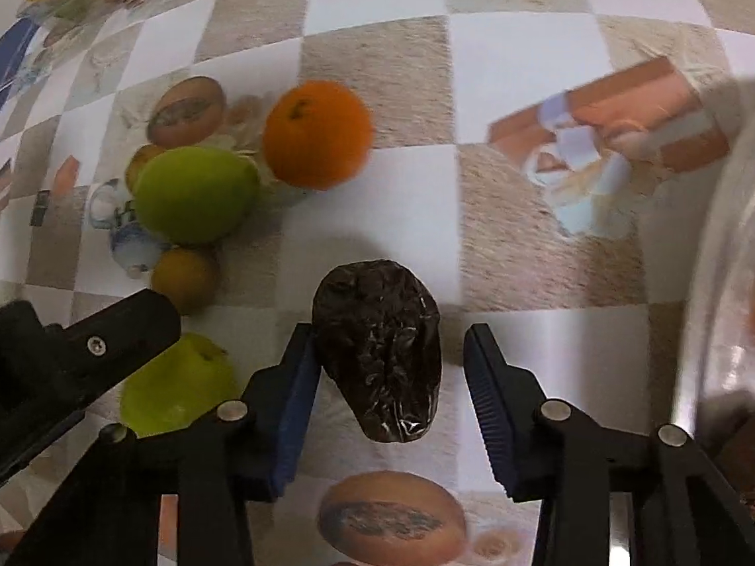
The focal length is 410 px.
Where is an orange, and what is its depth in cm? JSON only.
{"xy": [318, 129], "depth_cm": 12.6}
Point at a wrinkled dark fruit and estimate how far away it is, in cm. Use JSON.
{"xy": [377, 344], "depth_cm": 10.3}
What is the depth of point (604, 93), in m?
0.14
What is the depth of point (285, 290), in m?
0.15
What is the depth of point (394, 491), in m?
0.12
